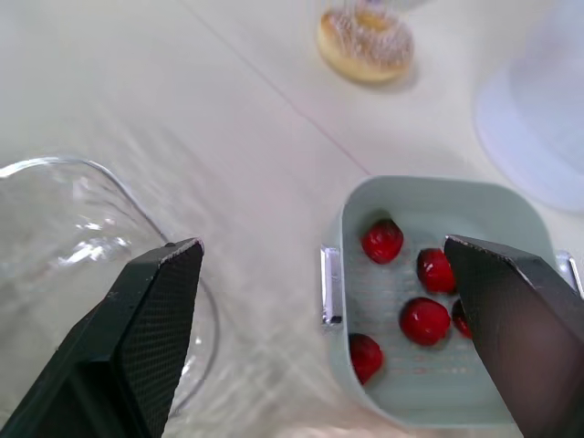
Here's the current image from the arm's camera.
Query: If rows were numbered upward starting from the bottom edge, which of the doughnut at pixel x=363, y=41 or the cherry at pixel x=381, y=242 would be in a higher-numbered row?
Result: the doughnut
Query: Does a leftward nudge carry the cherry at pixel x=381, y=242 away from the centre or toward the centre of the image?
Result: toward the centre
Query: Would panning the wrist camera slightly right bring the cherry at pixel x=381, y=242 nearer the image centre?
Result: yes
